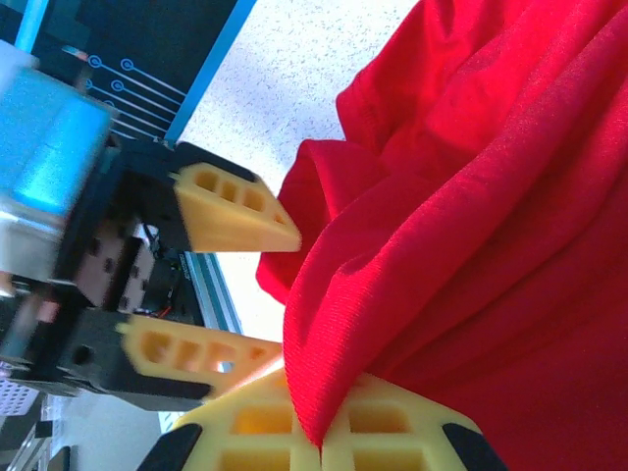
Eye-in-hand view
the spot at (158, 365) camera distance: 13.2 cm
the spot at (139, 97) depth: 61.1 cm
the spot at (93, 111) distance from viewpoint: 10.3 cm
